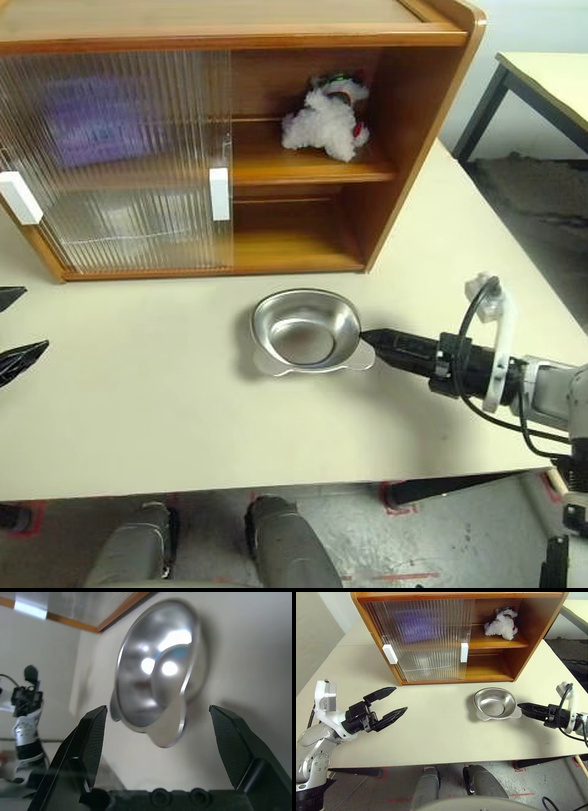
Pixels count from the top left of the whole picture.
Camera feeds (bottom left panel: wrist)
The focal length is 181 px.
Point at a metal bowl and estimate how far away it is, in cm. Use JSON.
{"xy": [155, 673], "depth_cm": 20.5}
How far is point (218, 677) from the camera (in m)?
0.144
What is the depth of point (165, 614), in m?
0.171
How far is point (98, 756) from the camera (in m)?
0.087
